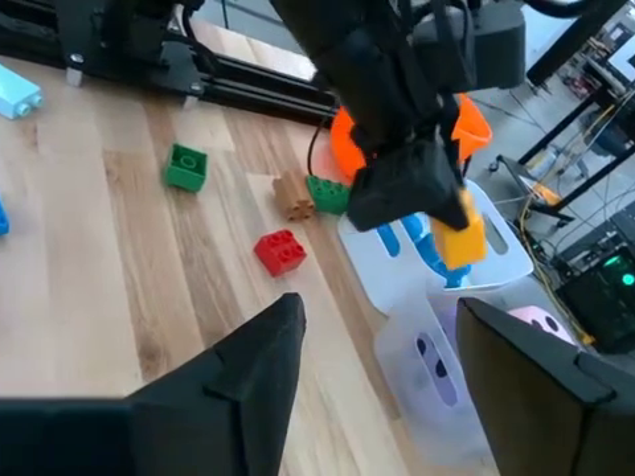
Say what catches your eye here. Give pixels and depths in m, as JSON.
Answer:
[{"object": "yellow block", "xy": [459, 236], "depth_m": 0.229}]

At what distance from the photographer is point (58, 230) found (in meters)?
0.304

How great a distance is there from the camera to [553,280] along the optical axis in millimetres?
2790

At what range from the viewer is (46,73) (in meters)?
0.389

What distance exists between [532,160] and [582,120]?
18.72 inches

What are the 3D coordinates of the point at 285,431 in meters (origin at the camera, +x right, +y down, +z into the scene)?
(-0.007, 0.041, 0.091)

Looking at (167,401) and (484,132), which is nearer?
(167,401)

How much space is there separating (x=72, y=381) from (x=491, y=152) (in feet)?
12.613

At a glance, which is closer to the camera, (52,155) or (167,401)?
(167,401)

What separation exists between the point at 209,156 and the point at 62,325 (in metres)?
0.219

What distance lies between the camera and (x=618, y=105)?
8.754ft

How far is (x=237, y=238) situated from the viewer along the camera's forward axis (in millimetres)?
384

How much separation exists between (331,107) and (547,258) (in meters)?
2.848

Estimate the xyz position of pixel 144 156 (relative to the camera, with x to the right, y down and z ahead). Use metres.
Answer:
(-0.152, -0.072, 0.388)

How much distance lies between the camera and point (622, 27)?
3.884 meters

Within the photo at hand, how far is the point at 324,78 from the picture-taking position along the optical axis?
0.252 meters

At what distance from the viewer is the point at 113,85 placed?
425mm

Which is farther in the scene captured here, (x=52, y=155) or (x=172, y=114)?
(x=172, y=114)
